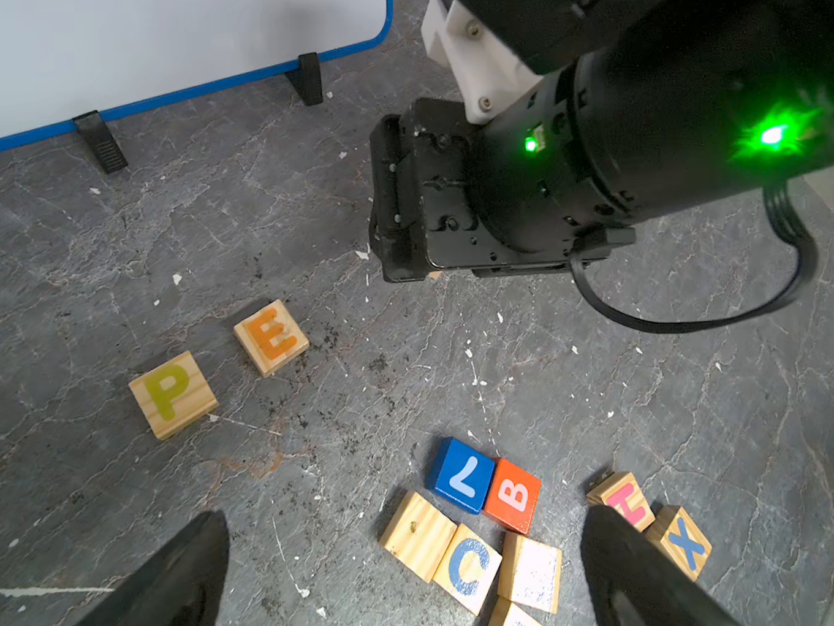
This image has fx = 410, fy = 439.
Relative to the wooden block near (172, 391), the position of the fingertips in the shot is lower.
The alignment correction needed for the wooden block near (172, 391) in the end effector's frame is 11.5 cm to the left and 3.9 cm down.
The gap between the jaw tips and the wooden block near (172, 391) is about 15.8 cm.
